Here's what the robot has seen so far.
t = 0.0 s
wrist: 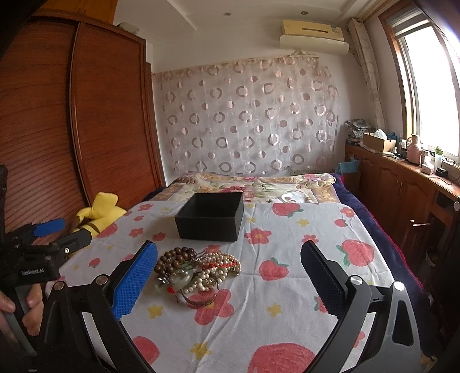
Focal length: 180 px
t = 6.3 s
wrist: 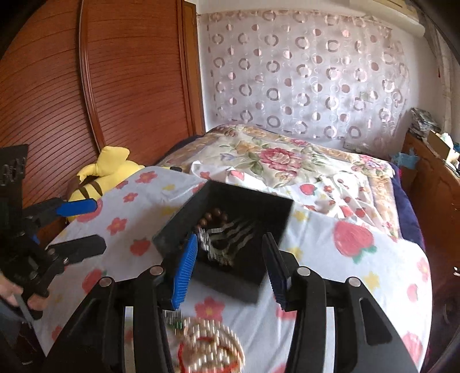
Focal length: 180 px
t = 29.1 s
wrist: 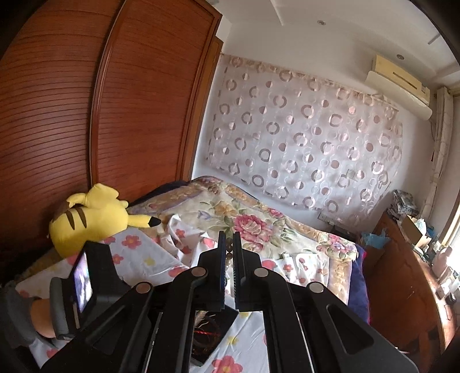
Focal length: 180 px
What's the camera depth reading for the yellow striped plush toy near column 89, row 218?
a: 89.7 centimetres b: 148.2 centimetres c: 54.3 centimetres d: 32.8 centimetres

c: 54.3 centimetres

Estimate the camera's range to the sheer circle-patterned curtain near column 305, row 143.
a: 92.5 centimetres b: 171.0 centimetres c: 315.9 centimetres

b: 171.0 centimetres

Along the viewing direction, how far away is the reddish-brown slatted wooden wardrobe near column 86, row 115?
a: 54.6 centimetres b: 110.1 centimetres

a: 54.6 centimetres

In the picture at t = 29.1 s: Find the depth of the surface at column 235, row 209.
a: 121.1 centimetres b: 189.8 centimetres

a: 121.1 centimetres

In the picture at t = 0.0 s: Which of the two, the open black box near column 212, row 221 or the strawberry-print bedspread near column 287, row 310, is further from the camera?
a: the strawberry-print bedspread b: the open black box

b: the open black box

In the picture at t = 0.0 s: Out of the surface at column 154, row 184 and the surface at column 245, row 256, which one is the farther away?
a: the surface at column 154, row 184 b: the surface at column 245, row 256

a: the surface at column 154, row 184

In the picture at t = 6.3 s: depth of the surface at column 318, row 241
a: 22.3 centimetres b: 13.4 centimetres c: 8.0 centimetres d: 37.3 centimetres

a: 22.3 centimetres

